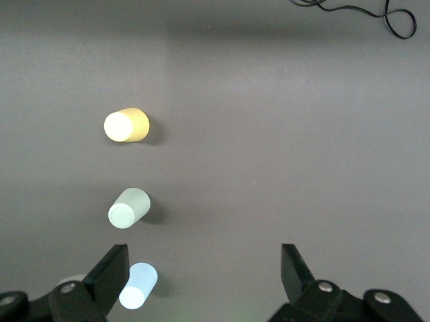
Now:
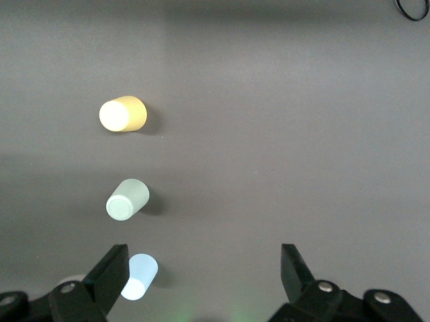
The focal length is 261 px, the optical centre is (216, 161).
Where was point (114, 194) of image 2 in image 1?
[116, 202]
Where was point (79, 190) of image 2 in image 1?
[82, 199]
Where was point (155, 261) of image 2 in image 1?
[155, 270]
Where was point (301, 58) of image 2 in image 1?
[297, 72]
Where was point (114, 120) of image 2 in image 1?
[118, 131]
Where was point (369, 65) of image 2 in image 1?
[362, 80]
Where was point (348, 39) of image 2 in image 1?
[341, 56]
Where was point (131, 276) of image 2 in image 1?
[131, 285]
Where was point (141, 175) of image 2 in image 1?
[143, 184]
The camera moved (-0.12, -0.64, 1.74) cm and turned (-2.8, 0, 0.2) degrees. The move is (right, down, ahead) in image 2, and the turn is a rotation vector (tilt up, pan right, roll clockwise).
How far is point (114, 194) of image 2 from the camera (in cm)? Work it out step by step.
Same point in image 1: (116, 202)
Lens distortion: small
Without the rotation = (116, 202) rotated by (2.8, 0, -0.2) degrees = (117, 189)
Shift in y = 189 - 194 = -5 px, too small to triangulate
Depth by eye: about 52.7 cm
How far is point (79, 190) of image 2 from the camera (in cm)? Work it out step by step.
Same point in image 1: (82, 199)
Lens distortion: small
Without the rotation = (82, 199) rotated by (2.8, 0, -0.2) degrees = (83, 187)
Shift in x = 83 - 79 = 4 px, too small to triangulate
Depth by eye: about 60.7 cm
